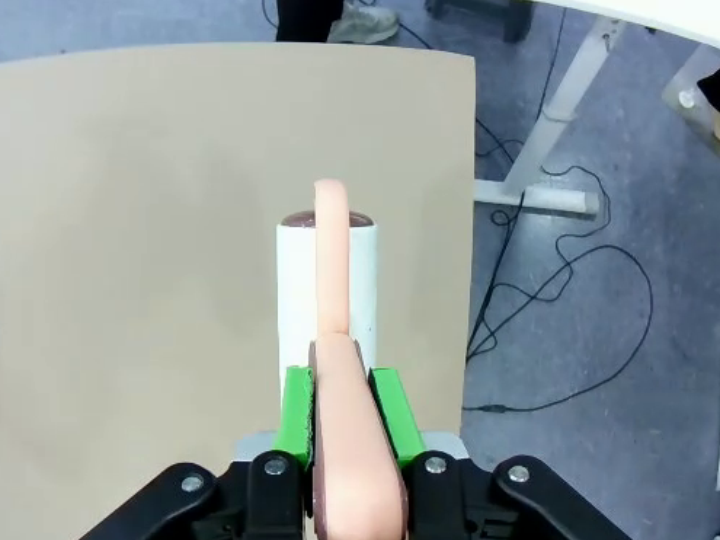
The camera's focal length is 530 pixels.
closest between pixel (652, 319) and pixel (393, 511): Pixel (393, 511).
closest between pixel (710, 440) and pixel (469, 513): Pixel (469, 513).
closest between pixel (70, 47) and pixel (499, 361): Pixel (499, 361).
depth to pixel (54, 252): 1.5ft.
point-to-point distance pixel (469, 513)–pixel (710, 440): 5.1ft.
